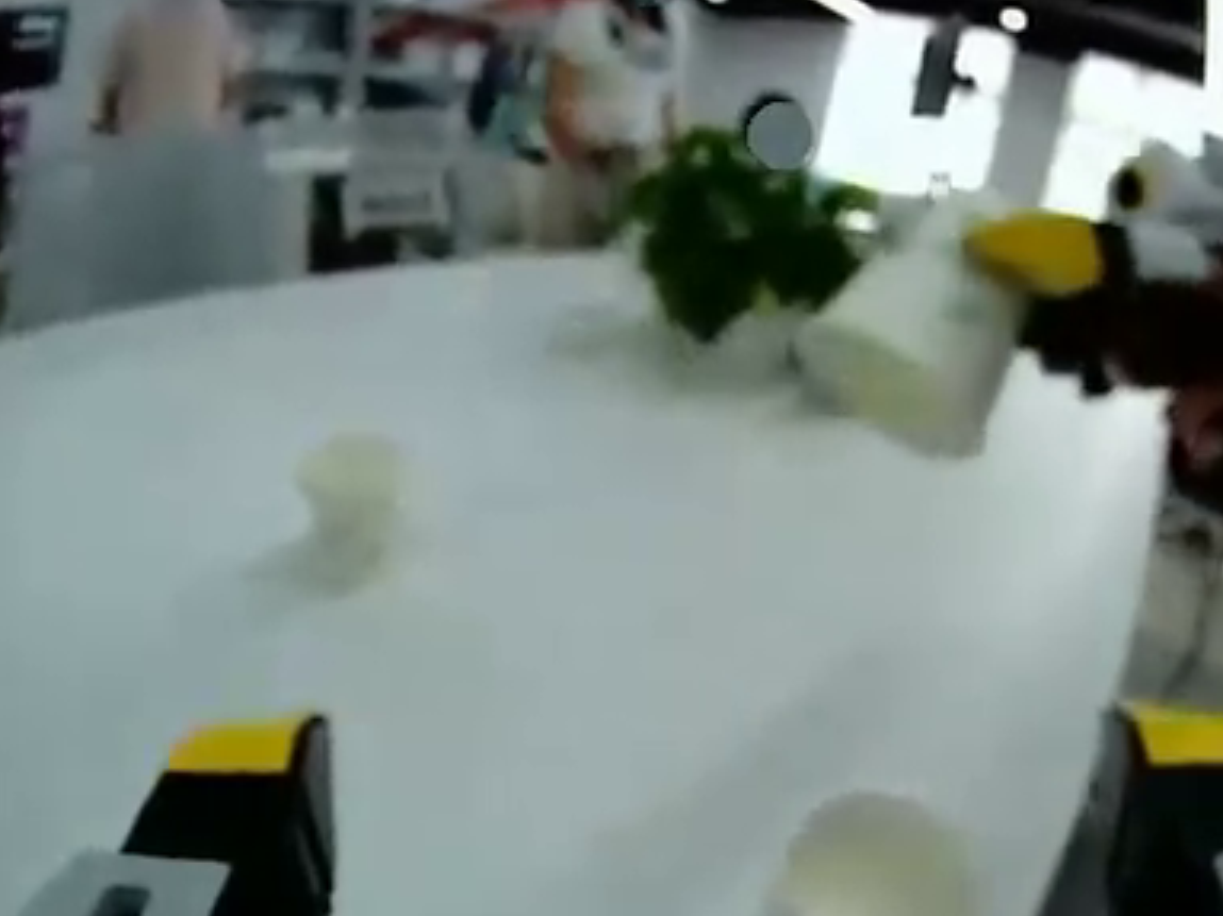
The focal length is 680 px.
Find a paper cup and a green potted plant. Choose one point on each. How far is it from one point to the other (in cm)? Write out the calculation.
Paper cup: pixel (866, 908), depth ≈ 18.6 cm
Green potted plant: pixel (739, 237), depth ≈ 72.2 cm
Difference in the image plane ≈ 37.5 cm
Depth difference = 72.2 - 18.6 = 53.6 cm
Total distance = sqrt(difference in the image plane^2 + depth difference^2) = sqrt(37.5^2 + 53.6^2) = 65.4 cm
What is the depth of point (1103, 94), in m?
3.88
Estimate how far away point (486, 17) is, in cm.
453.2
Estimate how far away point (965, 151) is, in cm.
464.3
